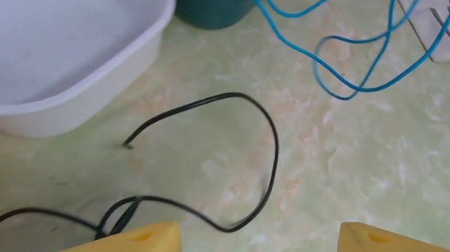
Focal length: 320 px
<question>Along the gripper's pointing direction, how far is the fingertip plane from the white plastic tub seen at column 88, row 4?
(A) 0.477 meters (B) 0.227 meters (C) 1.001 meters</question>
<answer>(B)</answer>
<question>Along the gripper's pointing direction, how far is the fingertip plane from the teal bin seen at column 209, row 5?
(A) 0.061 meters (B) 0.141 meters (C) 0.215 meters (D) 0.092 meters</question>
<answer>(C)</answer>
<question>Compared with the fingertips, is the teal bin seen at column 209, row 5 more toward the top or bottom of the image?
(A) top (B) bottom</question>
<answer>(A)</answer>
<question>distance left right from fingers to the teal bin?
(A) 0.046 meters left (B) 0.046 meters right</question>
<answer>(A)</answer>
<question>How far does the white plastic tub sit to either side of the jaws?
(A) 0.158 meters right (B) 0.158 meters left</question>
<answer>(B)</answer>
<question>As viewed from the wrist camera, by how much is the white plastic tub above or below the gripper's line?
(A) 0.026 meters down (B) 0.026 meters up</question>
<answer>(B)</answer>
